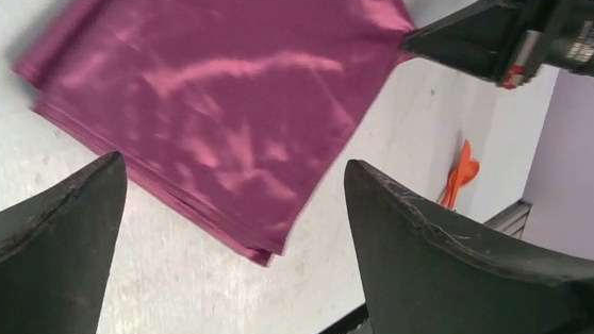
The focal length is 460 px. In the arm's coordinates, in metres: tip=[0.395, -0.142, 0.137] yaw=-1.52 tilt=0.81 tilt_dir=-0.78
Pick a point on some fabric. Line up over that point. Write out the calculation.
Fabric: at (208, 66)
Spot straight below the gripper: (86, 77)
Error right in the image ≈ 0.078 m
Error up in the image ≈ -0.007 m (measured parallel to the ground, though from here the point appears above the landing spot)
Image right, in the arm's axes = (cos(yaw), sin(yaw)) = (cos(-1.52), sin(-1.52)) = (0.051, -0.999)
Image up, in the arm's axes = (-sin(yaw), cos(yaw)) = (0.999, 0.051)
Move = error right × image right + error up × image up = 0.078 × (0.051, -0.999) + (-0.007) × (0.999, 0.051) = (-0.003, -0.078) m
New position = tip + move = (0.395, -0.142) + (-0.003, -0.078) = (0.392, -0.220) m
Distance to move = √((-0.003)² + (-0.078)²) = 0.078 m
Lined up already (within 0.02 m)? 0.078 ≥ 0.02, so no
